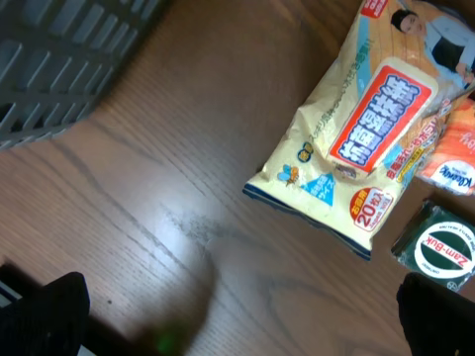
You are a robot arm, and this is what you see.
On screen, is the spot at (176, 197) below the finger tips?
No.
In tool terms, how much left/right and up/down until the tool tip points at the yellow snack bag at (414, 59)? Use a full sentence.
Aiming the tool tip at the yellow snack bag at (414, 59) without moving forward requires 13.1 centimetres right and 4.7 centimetres up.
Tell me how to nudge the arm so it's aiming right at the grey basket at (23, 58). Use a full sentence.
The lateral and vertical move bringing the gripper in line with the grey basket at (23, 58) is 11.3 centimetres left and 5.5 centimetres up.
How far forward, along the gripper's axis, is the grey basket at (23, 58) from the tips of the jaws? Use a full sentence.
Along the tool axis, the grey basket at (23, 58) sits beyond the tool tip by 10.6 centimetres.
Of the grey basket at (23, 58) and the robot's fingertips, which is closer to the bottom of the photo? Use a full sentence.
The robot's fingertips are nearer the bottom of the photo than the grey basket at (23, 58).
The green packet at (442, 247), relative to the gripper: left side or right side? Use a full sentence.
To grasp the green packet at (442, 247), the jaws have to slide right.
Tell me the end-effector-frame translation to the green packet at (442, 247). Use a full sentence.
Using the gripper's own axes, the move from the fingertips to the green packet at (442, 247) is 18.4 centimetres right, 11.1 centimetres down and 16.1 centimetres forward.
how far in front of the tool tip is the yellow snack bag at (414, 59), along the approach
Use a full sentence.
The forward offset of the yellow snack bag at (414, 59) from the gripper's fingertips along the tool axis is 18.4 centimetres.
